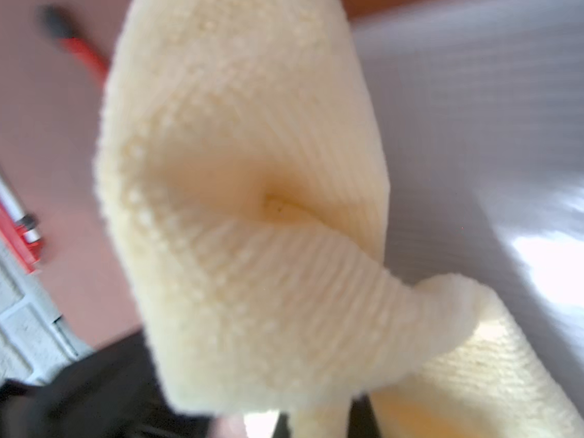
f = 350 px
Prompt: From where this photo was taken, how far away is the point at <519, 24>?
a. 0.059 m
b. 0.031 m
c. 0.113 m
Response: a

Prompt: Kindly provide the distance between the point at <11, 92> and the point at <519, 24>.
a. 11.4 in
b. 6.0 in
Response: a

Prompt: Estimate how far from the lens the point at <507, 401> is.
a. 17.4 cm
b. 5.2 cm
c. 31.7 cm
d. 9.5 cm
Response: d

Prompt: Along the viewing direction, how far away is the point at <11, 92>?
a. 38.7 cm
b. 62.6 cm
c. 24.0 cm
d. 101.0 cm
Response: c

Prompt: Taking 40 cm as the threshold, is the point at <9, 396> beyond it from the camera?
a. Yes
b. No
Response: b

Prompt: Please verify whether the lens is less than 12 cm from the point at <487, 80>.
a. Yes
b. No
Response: a

